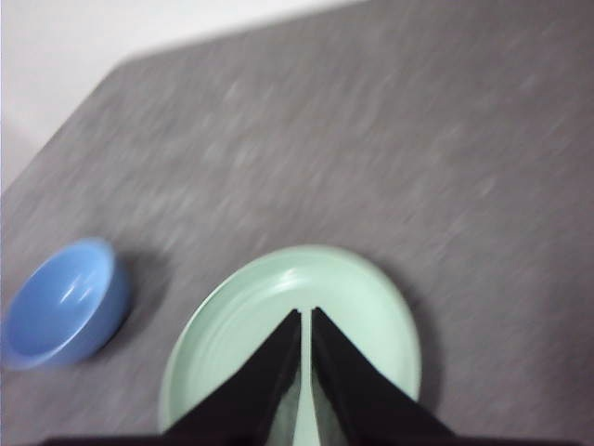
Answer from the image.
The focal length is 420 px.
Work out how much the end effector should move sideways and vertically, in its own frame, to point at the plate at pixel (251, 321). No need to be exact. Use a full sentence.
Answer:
It's 0.05 metres to the left and 0.14 metres down in the gripper's frame.
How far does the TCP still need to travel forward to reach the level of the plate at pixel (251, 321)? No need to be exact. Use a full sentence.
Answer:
In the gripper's forward direction, the gap from the tips to the plate at pixel (251, 321) measures 0.20 metres.
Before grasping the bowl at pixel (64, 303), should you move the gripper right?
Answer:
no
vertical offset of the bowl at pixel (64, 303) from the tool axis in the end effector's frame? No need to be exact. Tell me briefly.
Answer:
Shift 0.18 metres down.
